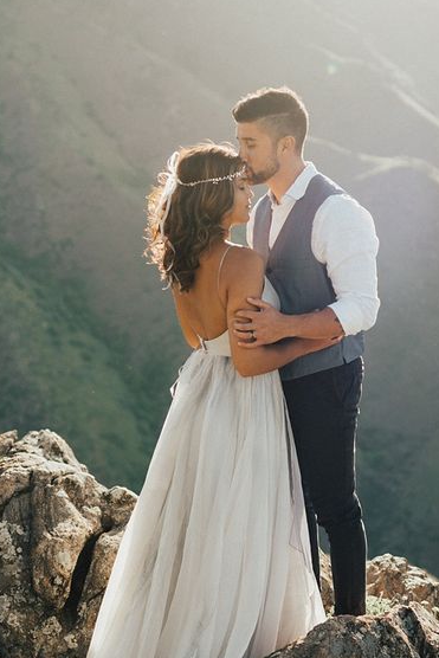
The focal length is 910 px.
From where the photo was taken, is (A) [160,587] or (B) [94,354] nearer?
(A) [160,587]

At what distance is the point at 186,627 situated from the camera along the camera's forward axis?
4072 millimetres

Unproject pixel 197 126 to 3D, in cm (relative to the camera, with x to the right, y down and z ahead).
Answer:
(-119, -1084, 4934)

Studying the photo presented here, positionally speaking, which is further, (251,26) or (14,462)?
(251,26)

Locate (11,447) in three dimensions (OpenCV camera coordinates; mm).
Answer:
(-1498, 859, 6544)

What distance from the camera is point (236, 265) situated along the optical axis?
415 centimetres

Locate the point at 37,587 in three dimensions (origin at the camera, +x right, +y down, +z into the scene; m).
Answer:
(-0.99, 1.41, 4.91)

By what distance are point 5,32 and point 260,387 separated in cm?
4927

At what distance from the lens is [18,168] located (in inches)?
1720

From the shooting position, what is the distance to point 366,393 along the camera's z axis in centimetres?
3848

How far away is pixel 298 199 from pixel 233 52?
6003cm

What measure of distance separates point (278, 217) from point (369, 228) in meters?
0.51

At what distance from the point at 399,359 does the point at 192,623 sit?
35.7m

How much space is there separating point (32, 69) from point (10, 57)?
124 cm

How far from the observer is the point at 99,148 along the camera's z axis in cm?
4612

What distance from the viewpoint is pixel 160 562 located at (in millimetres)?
4235

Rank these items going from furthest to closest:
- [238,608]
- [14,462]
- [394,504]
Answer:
[394,504], [14,462], [238,608]

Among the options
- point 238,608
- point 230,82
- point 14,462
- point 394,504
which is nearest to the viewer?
point 238,608

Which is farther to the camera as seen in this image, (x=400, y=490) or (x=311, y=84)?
(x=311, y=84)

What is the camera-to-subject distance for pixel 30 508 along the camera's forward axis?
522 cm

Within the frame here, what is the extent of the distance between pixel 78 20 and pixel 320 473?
178ft

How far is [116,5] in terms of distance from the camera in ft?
205

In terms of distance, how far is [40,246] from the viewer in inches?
1640
